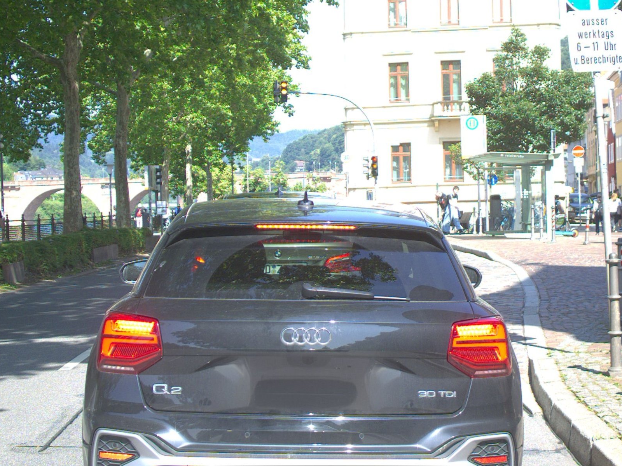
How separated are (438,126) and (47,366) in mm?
57577

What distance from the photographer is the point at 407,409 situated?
4.88m

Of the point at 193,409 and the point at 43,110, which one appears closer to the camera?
the point at 193,409

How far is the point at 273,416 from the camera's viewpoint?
4829 millimetres

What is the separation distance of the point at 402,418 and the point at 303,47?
44.4 metres

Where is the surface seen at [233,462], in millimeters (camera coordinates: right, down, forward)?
(-287, 842, 4917)

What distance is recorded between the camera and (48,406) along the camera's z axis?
9.65 metres

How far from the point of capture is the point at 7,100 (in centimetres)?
4970

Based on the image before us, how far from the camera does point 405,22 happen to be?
6895 centimetres

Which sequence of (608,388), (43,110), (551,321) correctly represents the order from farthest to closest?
1. (43,110)
2. (551,321)
3. (608,388)

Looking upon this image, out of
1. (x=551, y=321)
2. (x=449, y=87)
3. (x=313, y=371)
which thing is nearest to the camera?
(x=313, y=371)

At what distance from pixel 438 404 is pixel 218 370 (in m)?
0.83

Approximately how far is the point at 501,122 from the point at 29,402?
114 feet

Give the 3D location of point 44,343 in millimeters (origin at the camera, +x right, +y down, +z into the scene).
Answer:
(-2930, 1207, 14705)

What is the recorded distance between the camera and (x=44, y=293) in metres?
24.1

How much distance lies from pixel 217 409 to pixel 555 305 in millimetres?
12630

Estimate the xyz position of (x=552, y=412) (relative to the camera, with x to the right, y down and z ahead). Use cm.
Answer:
(170, 125, 933)

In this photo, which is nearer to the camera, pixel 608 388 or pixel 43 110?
pixel 608 388

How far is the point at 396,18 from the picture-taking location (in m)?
68.8

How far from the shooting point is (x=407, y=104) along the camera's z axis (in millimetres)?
68793

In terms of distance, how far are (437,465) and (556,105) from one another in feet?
128

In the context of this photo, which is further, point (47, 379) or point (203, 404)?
point (47, 379)

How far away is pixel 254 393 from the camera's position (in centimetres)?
494
